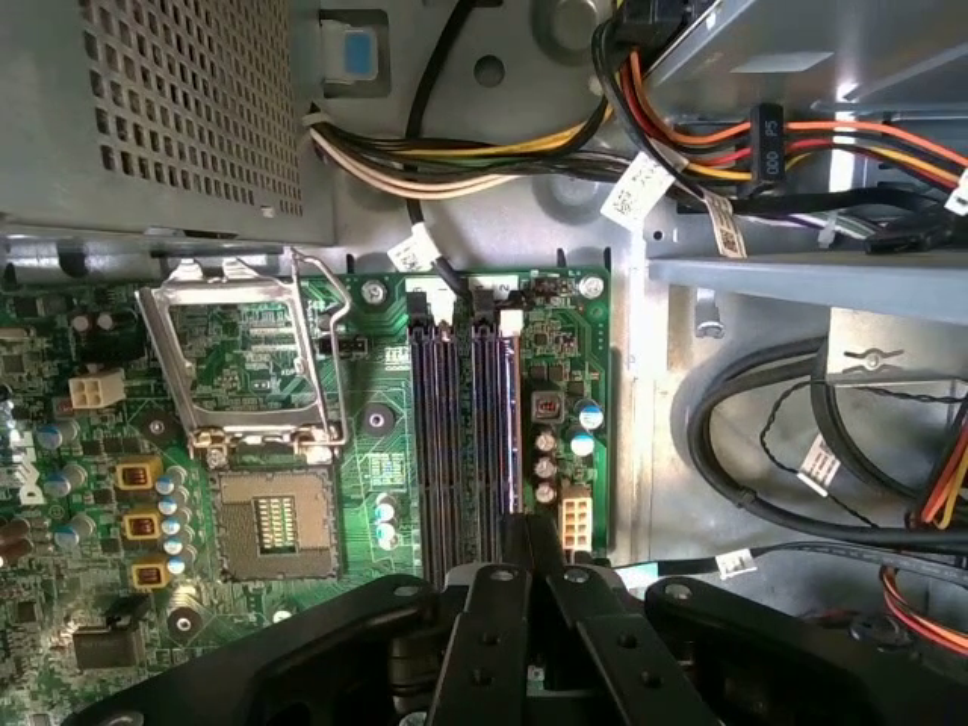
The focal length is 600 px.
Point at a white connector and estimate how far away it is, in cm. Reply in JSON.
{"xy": [575, 522], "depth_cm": 20.3}
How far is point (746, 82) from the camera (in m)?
0.147
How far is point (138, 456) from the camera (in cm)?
20.1
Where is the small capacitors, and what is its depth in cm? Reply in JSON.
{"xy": [545, 466], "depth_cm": 19.7}
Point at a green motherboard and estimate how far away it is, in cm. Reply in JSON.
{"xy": [378, 452], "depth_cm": 20.7}
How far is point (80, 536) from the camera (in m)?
0.203
